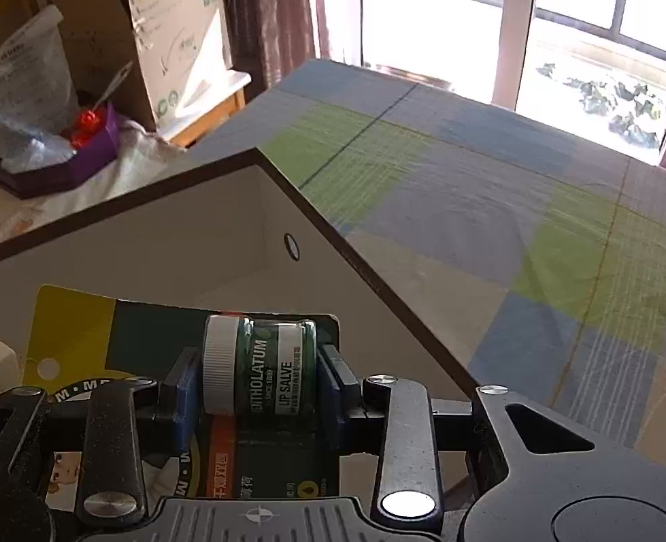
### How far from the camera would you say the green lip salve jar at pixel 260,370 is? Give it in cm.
roughly 13.1 cm

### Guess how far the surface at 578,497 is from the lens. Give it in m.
roughly 0.060 m

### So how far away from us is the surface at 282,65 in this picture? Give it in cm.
roughly 155.7 cm

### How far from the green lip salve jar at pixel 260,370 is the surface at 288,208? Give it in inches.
roughly 8.1 in

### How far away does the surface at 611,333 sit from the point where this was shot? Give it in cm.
roughly 37.5 cm

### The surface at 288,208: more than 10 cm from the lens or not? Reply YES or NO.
YES

